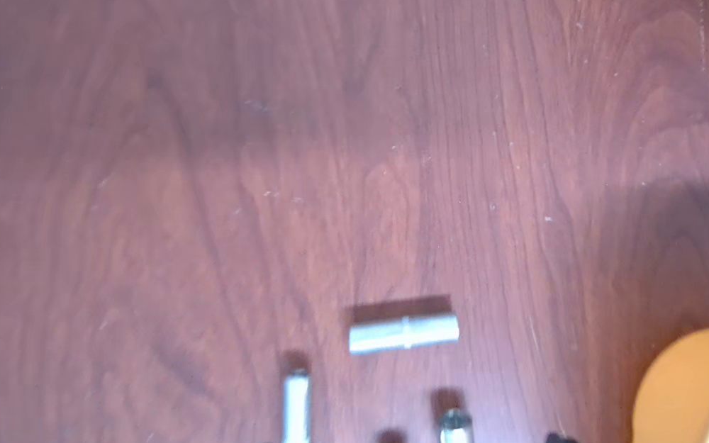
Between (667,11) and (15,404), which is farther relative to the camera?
(15,404)

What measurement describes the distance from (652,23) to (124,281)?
0.263 m

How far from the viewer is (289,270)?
0.219 m

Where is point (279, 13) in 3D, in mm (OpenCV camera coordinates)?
(-32, -88, 215)

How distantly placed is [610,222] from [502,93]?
0.249 ft

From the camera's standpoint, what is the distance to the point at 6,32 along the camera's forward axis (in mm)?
225

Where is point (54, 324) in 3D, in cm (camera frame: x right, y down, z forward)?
(-12.5, 4.0, 22.8)

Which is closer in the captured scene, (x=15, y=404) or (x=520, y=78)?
(x=520, y=78)

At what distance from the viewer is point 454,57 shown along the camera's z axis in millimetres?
209

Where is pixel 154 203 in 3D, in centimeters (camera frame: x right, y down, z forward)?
(-8.4, -0.8, 22.3)

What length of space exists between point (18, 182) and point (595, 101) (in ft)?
0.844

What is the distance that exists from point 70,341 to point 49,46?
0.119m

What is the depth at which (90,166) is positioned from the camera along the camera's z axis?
0.736ft

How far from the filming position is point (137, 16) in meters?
0.220

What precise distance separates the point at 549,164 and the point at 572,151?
0.012 meters

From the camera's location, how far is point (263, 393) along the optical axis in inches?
8.77

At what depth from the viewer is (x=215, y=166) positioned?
220 millimetres

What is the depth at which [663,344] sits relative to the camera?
0.207m

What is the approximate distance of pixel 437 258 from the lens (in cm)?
21.4

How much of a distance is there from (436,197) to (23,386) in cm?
19.1
